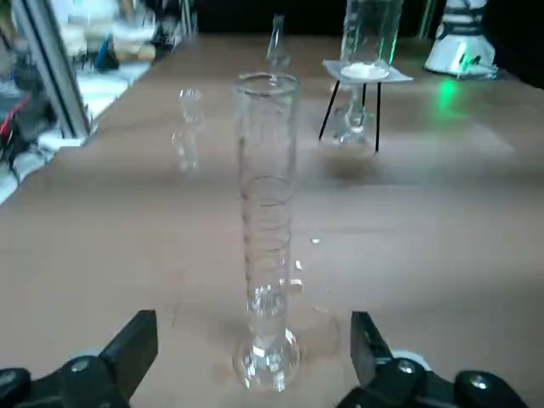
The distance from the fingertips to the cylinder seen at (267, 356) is 155 mm.
